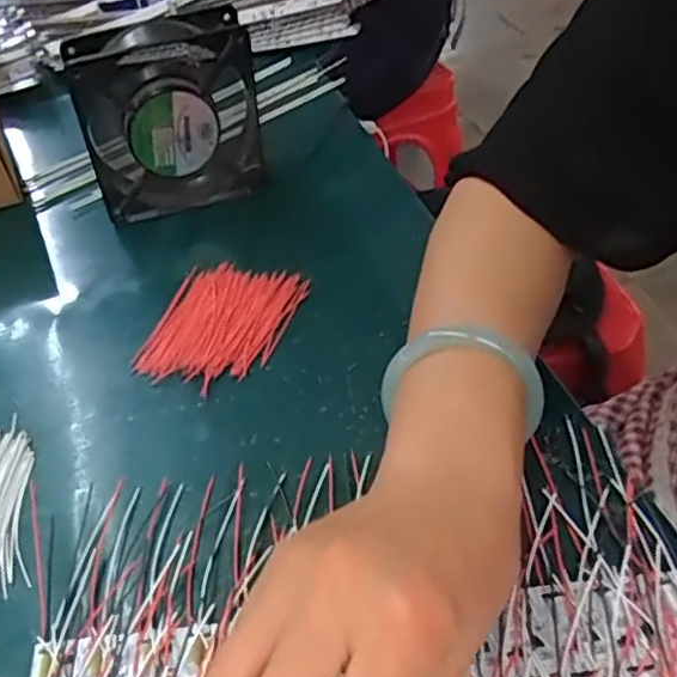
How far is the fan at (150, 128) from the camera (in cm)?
48.3
